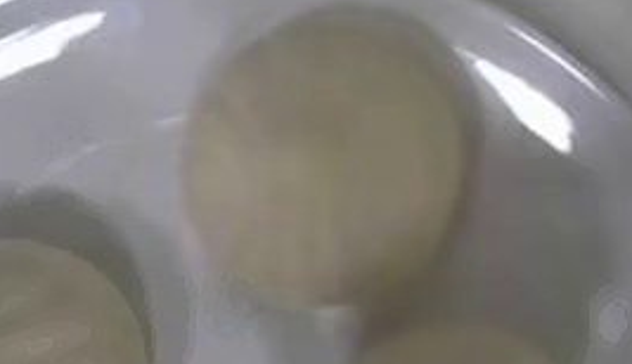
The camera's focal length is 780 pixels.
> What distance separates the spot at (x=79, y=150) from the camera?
Its depth is about 24.6 cm.
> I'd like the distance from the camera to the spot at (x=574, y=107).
22.6 cm, roughly.
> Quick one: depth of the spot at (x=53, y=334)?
Looks like 20.8 cm.
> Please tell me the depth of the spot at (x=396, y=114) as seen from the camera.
The depth is 20.7 cm.
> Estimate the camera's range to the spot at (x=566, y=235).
Looks like 23.2 cm.
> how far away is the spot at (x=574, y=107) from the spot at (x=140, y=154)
About 13.1 cm apart.
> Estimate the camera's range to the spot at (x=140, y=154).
The camera is 24.6 cm from the spot at (x=140, y=154).
